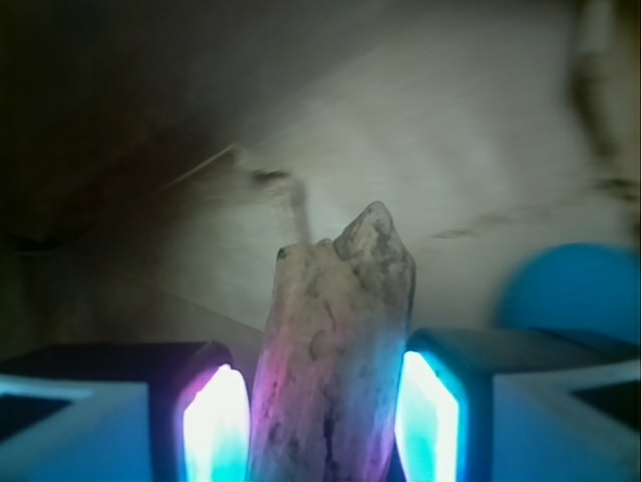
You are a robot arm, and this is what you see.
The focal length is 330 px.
Query: What depth does the camera see the spot at pixel column 48, row 294 at?
Result: 13.2 cm.
Query: How far back from the lens is the spot at pixel column 92, row 336?
Result: 12.6 cm.
Query: Along the viewing direction, how far away is the spot at pixel column 626, row 256?
Result: 9.6 cm.
Query: The spot at pixel column 575, row 312 or the spot at pixel column 156, row 264, which one's closer?
Result: The spot at pixel column 575, row 312.
Query: Check: the spot at pixel column 380, row 175 nearer than 22 cm to camera? (yes/no)
Result: Yes.
Query: Please report the distance between the lens and the spot at pixel column 292, row 186.
Result: 11.7 cm.
